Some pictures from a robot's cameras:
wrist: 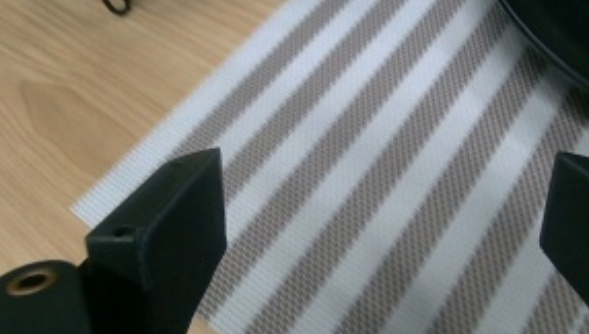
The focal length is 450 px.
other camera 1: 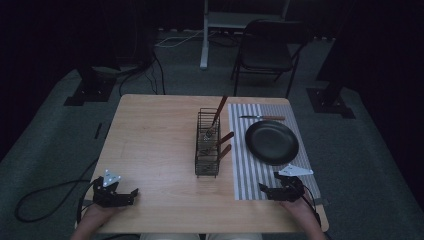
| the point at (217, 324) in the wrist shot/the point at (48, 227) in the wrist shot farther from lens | the point at (48, 227) in the wrist shot |
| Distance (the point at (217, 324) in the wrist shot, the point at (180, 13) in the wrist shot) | 15 cm |
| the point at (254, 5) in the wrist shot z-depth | 21 cm |
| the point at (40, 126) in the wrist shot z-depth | 20 cm |
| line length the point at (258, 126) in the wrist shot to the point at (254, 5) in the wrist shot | 7 cm |
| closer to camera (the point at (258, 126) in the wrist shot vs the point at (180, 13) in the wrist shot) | the point at (258, 126) in the wrist shot |
